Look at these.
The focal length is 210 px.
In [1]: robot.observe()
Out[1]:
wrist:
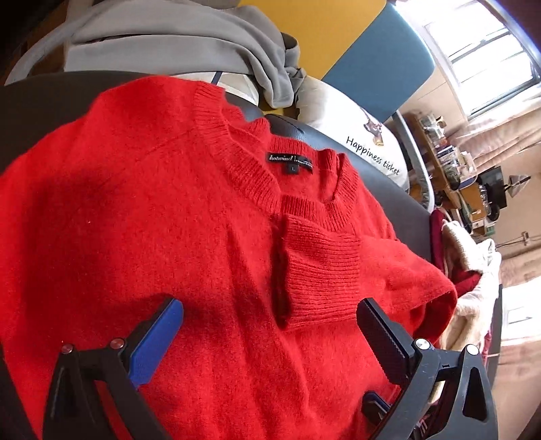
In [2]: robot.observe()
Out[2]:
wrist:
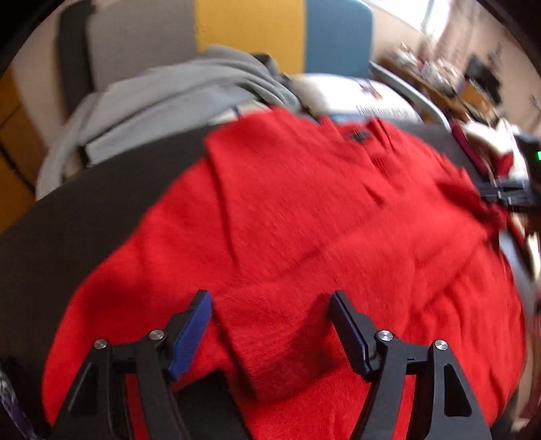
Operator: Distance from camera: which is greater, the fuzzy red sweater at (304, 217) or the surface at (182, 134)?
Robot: The surface at (182, 134)
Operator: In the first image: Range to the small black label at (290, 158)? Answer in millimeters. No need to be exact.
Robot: Around 184 mm
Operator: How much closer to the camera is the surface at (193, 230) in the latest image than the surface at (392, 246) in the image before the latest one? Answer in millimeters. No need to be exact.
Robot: 77 mm
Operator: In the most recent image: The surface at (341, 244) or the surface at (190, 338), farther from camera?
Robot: The surface at (341, 244)
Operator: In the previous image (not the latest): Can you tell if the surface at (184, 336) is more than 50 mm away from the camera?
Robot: Yep
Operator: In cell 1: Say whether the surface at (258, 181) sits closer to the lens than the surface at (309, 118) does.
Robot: Yep
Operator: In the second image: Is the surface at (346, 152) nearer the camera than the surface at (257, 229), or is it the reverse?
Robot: The surface at (257, 229)
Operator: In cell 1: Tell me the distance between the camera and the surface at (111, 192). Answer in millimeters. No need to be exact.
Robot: Around 100 mm
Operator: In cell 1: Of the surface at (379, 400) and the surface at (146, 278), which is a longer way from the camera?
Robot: The surface at (379, 400)
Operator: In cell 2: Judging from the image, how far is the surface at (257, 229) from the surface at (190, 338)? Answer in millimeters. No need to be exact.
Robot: Around 94 mm
